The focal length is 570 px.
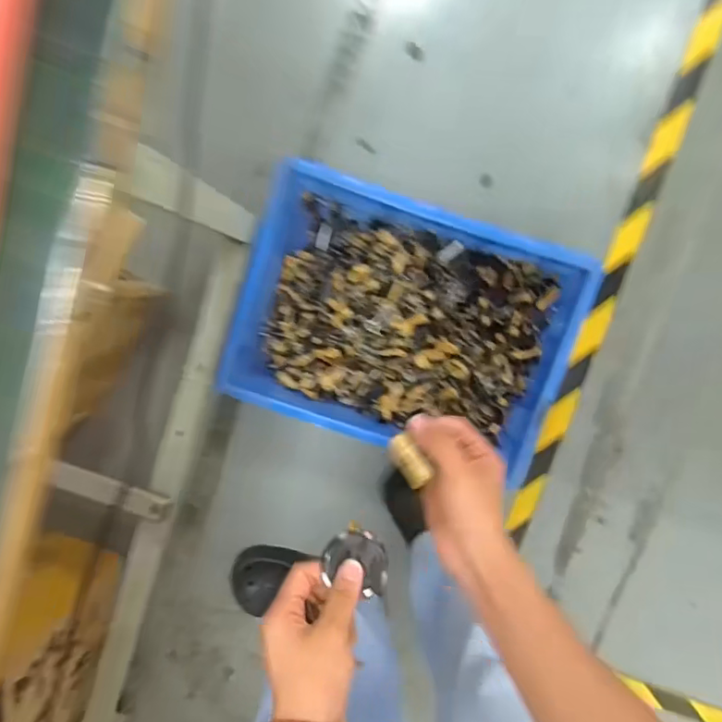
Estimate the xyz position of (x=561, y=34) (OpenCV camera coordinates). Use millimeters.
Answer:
(309, -502, 910)

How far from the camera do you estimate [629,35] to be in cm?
88.8

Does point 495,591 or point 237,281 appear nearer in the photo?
point 495,591

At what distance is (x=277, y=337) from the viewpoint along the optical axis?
36.02 inches

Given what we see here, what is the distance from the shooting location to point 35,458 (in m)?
0.250

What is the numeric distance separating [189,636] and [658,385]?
0.975 meters

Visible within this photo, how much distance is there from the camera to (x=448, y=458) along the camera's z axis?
16.20 inches

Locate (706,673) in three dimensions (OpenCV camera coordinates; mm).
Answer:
(714, 646, 1149)

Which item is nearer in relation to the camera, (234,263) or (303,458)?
(234,263)

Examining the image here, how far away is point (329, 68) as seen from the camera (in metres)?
0.946

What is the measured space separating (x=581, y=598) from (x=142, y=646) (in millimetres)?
833

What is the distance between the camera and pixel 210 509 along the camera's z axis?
1050 mm

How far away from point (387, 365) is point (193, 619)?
641 mm

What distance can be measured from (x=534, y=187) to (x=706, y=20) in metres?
0.332

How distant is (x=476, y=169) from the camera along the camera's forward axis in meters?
0.988

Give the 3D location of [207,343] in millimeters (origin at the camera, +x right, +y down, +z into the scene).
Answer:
(-230, -25, 851)

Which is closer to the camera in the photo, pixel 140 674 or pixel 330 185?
pixel 330 185

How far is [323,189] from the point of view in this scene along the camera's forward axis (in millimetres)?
860

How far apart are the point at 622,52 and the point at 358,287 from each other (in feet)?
1.765

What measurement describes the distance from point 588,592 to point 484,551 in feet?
2.513

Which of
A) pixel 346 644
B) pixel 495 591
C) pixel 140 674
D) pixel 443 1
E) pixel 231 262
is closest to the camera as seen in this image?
pixel 346 644

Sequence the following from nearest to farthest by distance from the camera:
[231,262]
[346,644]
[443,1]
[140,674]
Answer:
[346,644] → [231,262] → [443,1] → [140,674]

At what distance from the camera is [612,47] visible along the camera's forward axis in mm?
898
